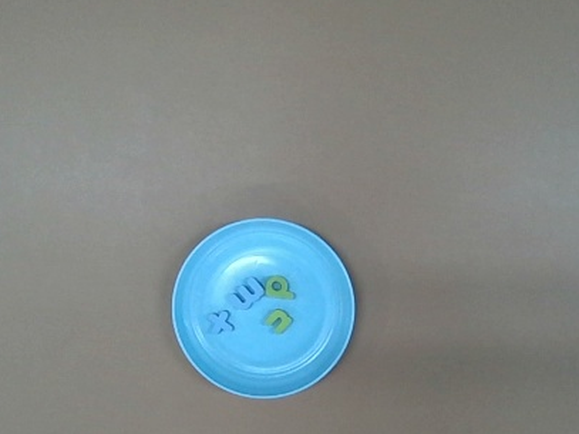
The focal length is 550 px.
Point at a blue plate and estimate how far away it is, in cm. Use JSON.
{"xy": [262, 298], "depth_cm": 62.1}
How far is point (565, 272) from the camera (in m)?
0.627
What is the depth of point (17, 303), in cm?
62.7
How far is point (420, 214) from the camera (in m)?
0.618
